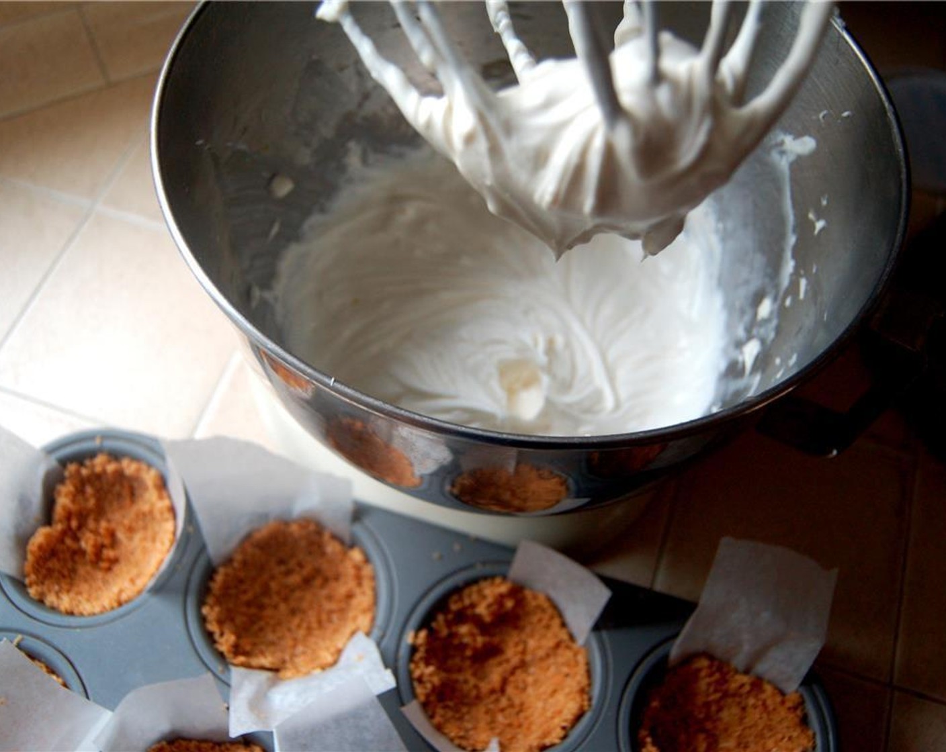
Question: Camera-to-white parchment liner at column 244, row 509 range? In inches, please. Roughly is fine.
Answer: 19

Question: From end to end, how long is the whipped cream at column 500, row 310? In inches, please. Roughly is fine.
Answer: 7

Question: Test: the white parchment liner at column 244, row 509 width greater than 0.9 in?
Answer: Yes.

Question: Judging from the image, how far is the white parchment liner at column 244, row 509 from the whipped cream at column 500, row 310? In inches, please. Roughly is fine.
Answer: 5

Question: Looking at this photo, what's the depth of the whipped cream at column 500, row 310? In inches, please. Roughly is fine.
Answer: 20

